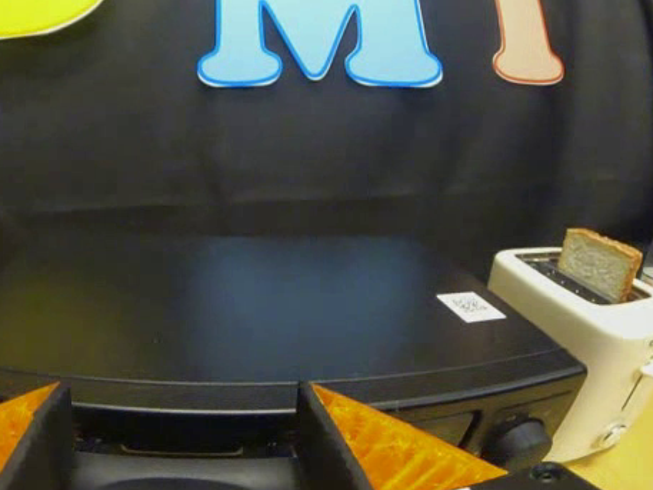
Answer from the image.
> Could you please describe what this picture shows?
A robot's gripper is in front of a black box-shaped appliance, with a white toaster holding a slice of bread beside it and colourful letters on a dark backdrop behind.
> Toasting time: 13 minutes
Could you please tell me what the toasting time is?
13 minutes
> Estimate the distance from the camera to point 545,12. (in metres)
0.628 m.
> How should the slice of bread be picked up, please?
Gently, by its exposed top edges.
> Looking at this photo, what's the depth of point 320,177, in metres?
0.590 m.
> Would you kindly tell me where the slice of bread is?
The slice of bread is in a slot of the white toaster.
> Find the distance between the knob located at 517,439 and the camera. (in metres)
0.180 m.
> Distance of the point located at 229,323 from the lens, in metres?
0.213 m.
